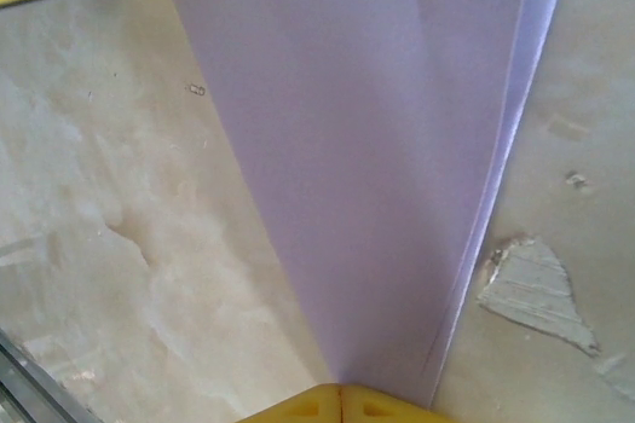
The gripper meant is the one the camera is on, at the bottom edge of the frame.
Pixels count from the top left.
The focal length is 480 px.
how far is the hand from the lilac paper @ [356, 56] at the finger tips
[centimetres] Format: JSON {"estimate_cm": 6.6}
